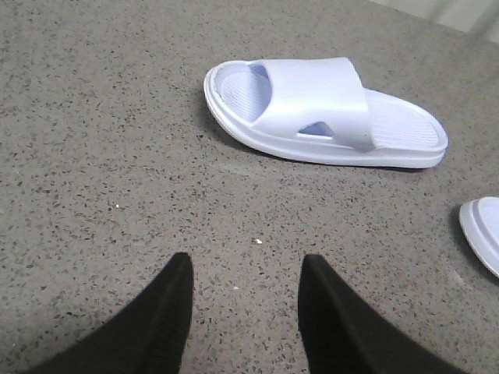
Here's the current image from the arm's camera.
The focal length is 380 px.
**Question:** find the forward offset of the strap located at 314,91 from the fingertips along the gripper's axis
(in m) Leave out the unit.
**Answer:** 0.204

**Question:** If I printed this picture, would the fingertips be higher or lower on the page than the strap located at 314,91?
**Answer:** lower

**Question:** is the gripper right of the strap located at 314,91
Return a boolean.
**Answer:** false

